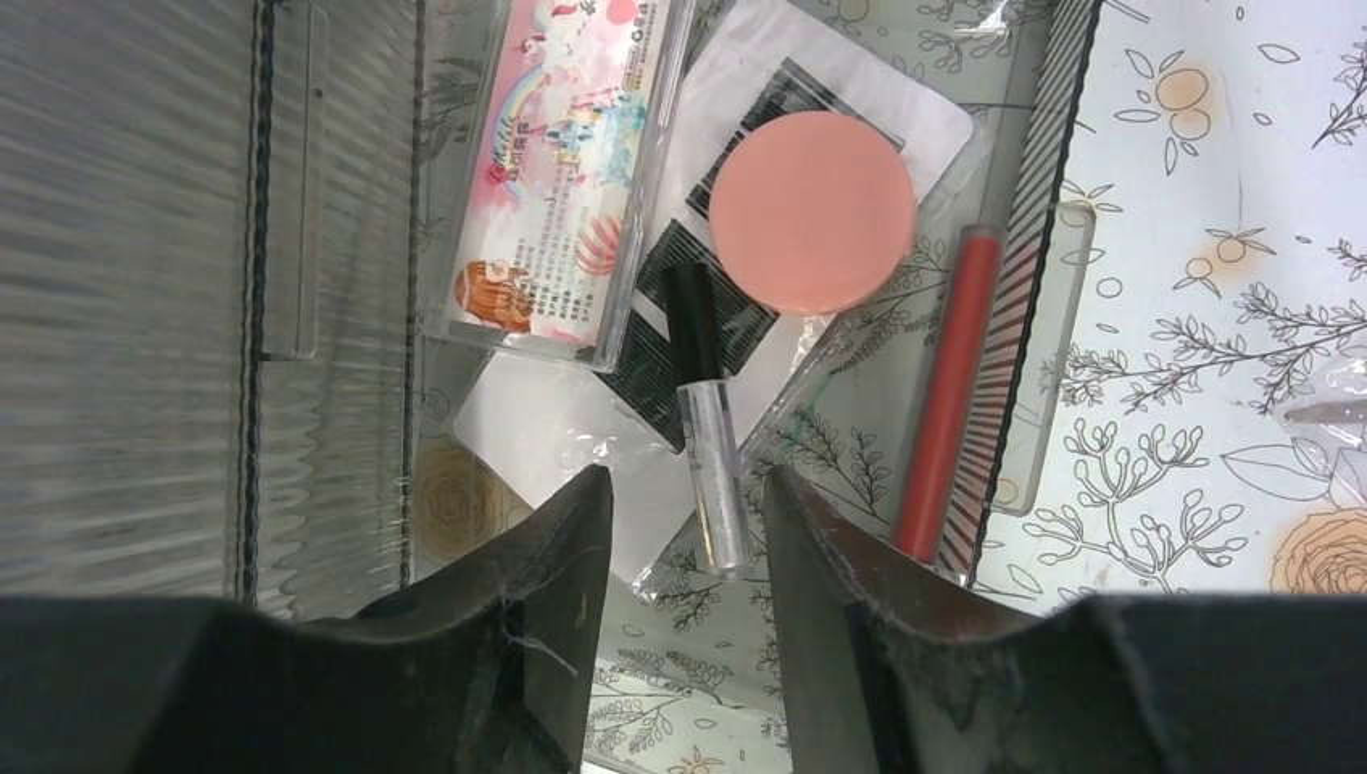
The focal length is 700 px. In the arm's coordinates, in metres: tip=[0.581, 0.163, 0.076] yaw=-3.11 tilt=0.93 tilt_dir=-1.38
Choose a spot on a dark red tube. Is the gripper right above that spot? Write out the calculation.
Dark red tube: at (947, 407)
Where the gripper would land: (726, 465)
Gap right in the image ≈ 0.061 m
Gap up in the image ≈ 0.016 m
Image right, in the arm's axes = (cos(yaw), sin(yaw)) = (cos(-3.11), sin(-3.11)) = (-1.000, -0.032)
Image up, in the arm's axes = (-sin(yaw), cos(yaw)) = (0.032, -1.000)
Move = gap right * image right + gap up * image up = 0.061 * (-1.000, -0.032) + 0.016 * (0.032, -1.000) = (-0.060, -0.018) m
New position = tip + move = (0.581, 0.163) + (-0.060, -0.018) = (0.521, 0.145) m
Length of the move = sqrt((-0.060)^2 + (-0.018)^2) = 0.063 m
Lined up (within 0.02 m)? 0.063 >= 0.02, so no
